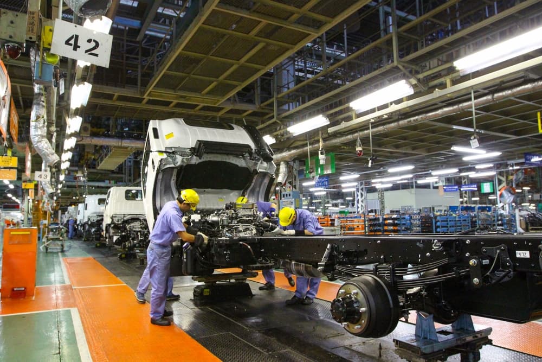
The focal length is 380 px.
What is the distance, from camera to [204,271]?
535cm

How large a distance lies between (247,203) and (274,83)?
18.7ft

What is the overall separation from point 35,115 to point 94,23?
3.90 meters

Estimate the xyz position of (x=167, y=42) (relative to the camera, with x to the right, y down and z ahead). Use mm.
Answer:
(-3026, -4050, 11164)

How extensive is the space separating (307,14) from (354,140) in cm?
860

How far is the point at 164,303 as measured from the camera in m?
4.62

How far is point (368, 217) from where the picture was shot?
1537cm

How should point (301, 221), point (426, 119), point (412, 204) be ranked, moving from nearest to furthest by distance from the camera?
point (301, 221)
point (426, 119)
point (412, 204)

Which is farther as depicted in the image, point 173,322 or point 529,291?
point 173,322

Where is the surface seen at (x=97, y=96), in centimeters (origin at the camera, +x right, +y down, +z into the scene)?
(-454, -221, 996)

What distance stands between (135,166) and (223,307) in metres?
20.4

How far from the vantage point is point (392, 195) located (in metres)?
21.6

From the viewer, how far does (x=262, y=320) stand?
4781 millimetres

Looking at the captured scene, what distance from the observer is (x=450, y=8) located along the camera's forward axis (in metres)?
8.37

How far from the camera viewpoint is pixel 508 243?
229 cm

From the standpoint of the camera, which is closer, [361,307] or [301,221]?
[361,307]

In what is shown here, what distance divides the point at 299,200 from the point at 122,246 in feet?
21.8

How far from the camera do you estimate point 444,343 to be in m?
2.72

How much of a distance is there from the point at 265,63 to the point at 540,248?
6594 millimetres

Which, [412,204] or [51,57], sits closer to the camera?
[51,57]

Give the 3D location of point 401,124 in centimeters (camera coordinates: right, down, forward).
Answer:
(365, -160, 1068)

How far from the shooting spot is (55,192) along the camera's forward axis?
81.2ft

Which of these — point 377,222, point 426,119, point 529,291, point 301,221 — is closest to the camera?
point 529,291
